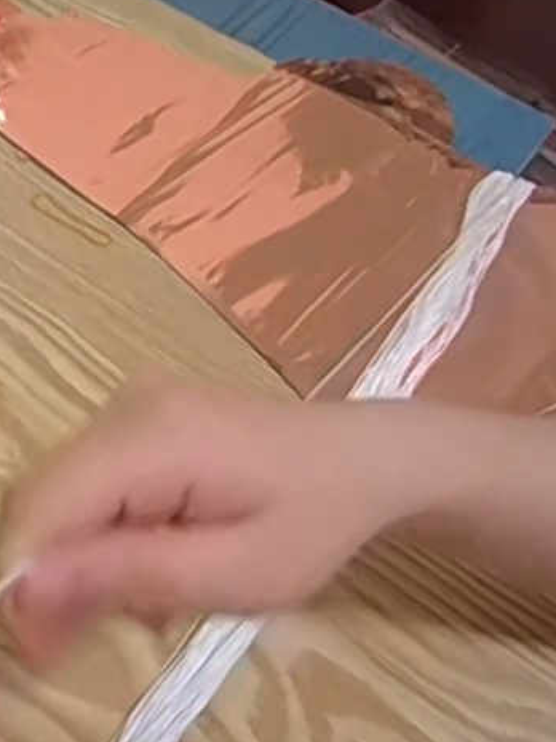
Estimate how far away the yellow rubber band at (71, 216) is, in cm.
50.0
